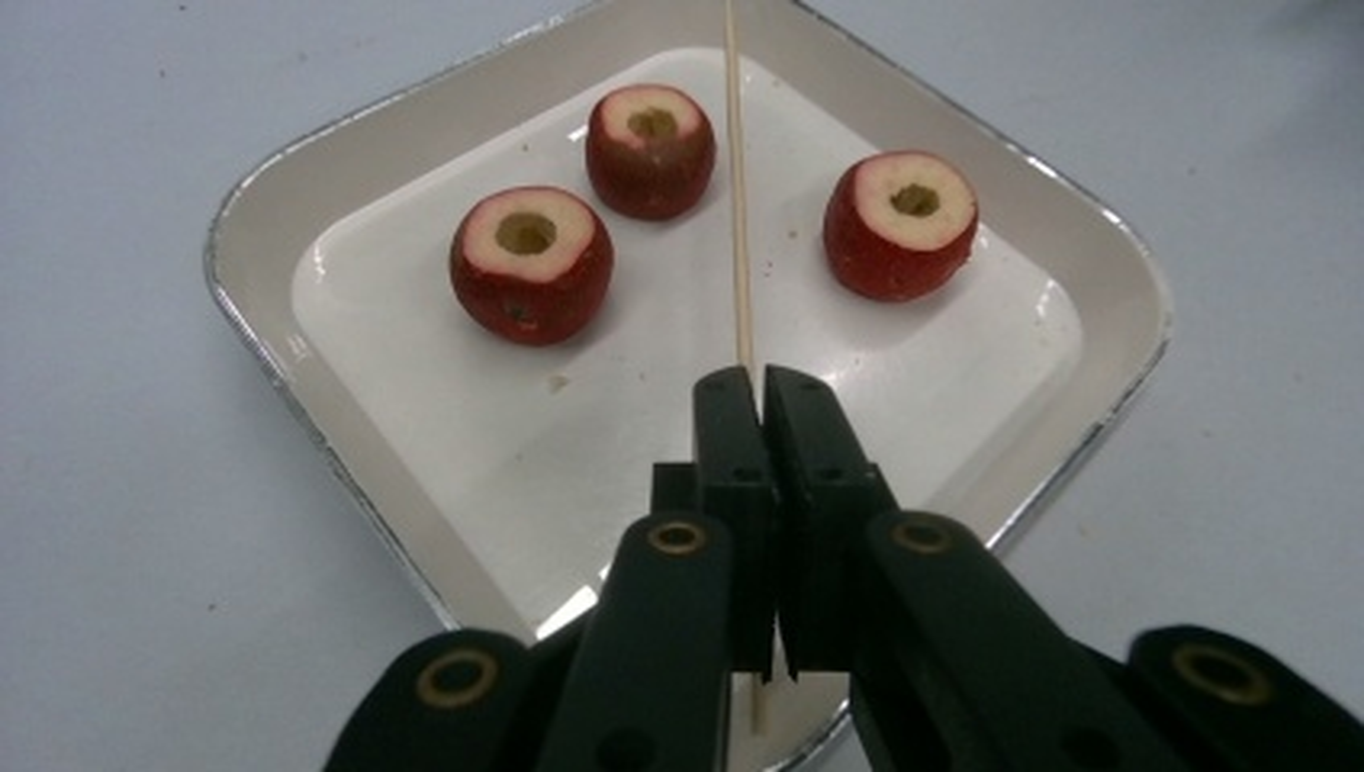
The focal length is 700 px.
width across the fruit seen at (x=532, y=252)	3 cm
